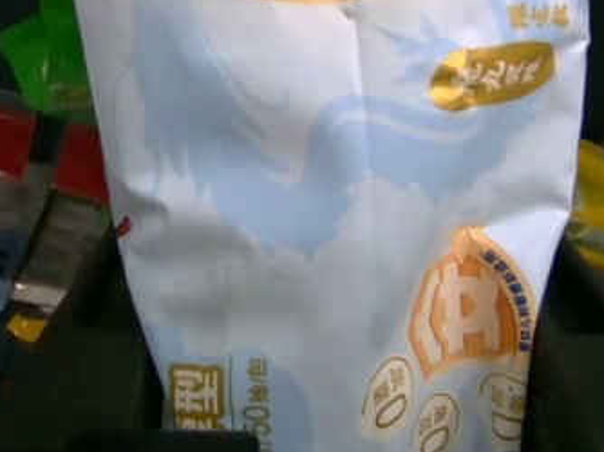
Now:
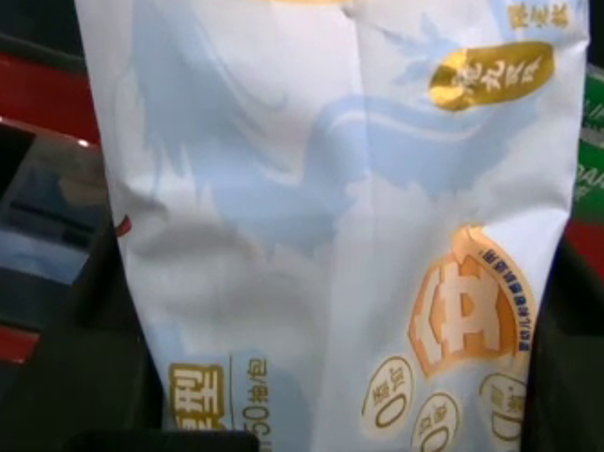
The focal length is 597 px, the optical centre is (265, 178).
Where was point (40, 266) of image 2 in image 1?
out of view
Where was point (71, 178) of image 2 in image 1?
out of view
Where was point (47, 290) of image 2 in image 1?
out of view
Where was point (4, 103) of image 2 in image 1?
out of view
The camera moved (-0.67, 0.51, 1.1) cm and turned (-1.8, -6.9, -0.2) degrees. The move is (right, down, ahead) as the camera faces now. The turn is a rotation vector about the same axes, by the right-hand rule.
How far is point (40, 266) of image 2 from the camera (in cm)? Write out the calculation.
Match in image 1: out of view, so can't triangulate
Estimated depth ≈ 66.3 cm
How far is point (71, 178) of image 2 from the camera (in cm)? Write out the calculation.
Match in image 1: out of view, so can't triangulate
Estimated depth ≈ 70.0 cm
